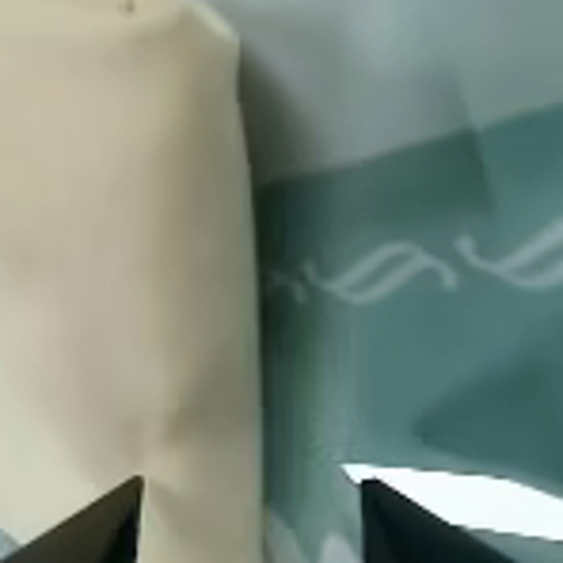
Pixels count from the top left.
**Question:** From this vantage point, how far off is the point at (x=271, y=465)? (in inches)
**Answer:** 8.7 in

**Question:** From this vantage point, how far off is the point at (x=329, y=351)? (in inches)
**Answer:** 7.5 in

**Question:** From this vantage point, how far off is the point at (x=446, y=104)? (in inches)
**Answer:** 5.7 in

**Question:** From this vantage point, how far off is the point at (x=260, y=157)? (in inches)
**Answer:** 7.1 in

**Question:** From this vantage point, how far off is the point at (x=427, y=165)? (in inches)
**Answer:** 6.0 in

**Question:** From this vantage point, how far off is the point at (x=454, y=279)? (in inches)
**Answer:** 6.2 in

